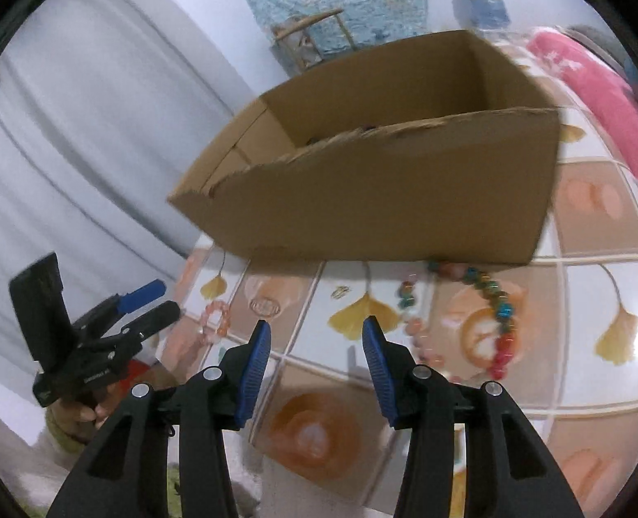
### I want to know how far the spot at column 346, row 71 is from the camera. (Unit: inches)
~9.8 inches

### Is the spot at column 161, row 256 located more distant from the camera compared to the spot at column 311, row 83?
Yes

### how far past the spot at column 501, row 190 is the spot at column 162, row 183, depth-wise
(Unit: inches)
~39.6 inches

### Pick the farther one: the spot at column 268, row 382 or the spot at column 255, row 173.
The spot at column 268, row 382

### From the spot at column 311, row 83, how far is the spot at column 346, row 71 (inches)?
~2.0 inches

